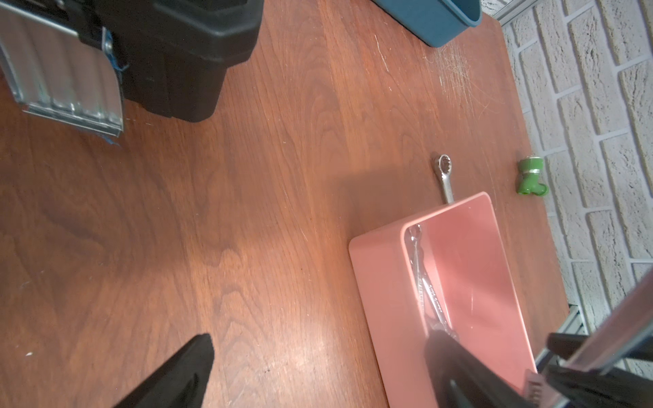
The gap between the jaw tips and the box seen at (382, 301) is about 140 mm.
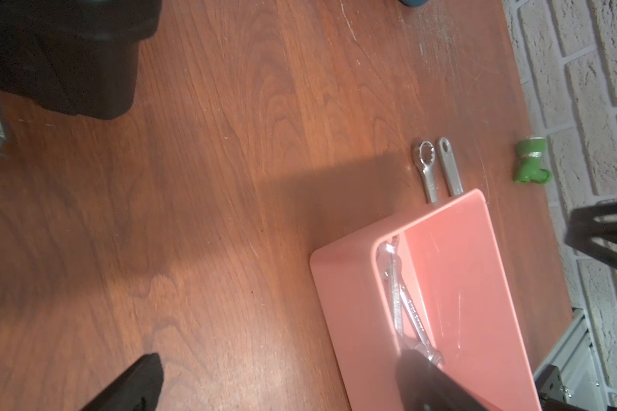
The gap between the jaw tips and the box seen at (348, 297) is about 107 mm.
